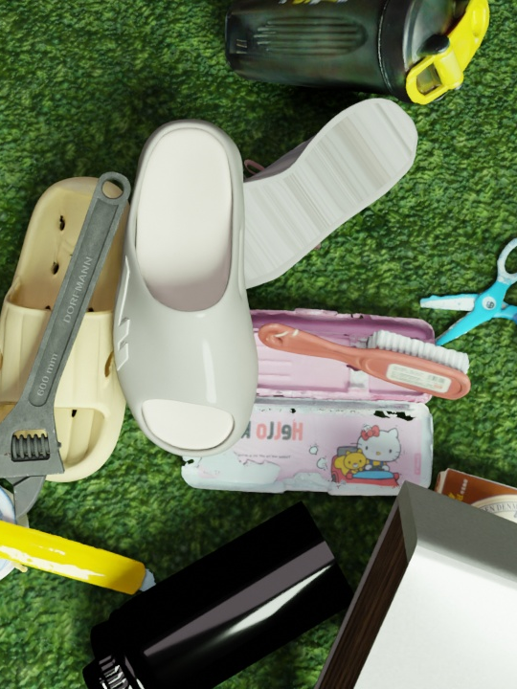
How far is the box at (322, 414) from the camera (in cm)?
72.0
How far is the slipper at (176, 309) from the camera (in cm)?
66.3
